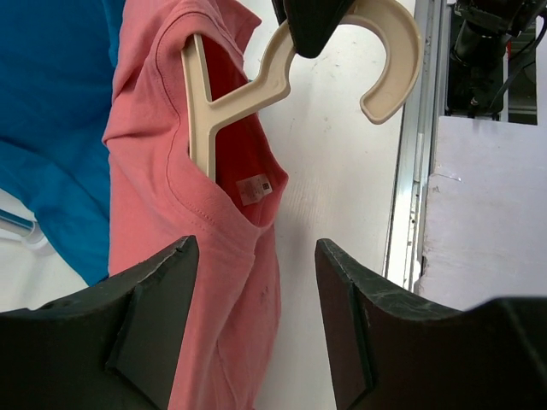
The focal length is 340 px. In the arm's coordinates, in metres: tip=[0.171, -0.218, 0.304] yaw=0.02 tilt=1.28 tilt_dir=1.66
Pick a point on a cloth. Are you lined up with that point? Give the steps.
Cloth: pixel (60, 43)
Spot straight below the gripper: (312, 310)
Error right in the picture ≈ -0.294 m
Error up in the picture ≈ 0.315 m
Picture right, in the arm's axes = (cos(yaw), sin(yaw)) = (cos(0.02), sin(0.02)) = (1.000, 0.020)
Picture up, in the arm's axes = (-sin(yaw), cos(yaw)) = (-0.020, 1.000)
Move = error right * picture right + error up * picture up = -0.294 * (1.000, 0.020) + 0.315 * (-0.020, 1.000) = (-0.300, 0.309) m
New position = tip + move = (0.171, -0.218) + (-0.300, 0.309) = (-0.129, 0.091) m
Length of the move = sqrt((-0.300)^2 + 0.309^2) = 0.431 m
Lined up (within 0.02 m)? 0.431 >= 0.02, so no
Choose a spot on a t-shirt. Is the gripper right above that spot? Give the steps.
T-shirt: pixel (166, 201)
Spot straight below the gripper: (312, 310)
Error right in the picture ≈ -0.058 m
Error up in the picture ≈ 0.034 m
Picture right, in the arm's axes = (cos(yaw), sin(yaw)) = (cos(0.02), sin(0.02)) = (1.000, 0.020)
Picture up, in the arm's axes = (-sin(yaw), cos(yaw)) = (-0.020, 1.000)
Move = error right * picture right + error up * picture up = -0.058 * (1.000, 0.020) + 0.034 * (-0.020, 1.000) = (-0.059, 0.033) m
New position = tip + move = (0.171, -0.218) + (-0.059, 0.033) = (0.112, -0.185) m
Length of the move = sqrt((-0.059)^2 + 0.033^2) = 0.068 m
Lined up (within 0.02 m)? 0.068 >= 0.02, so no
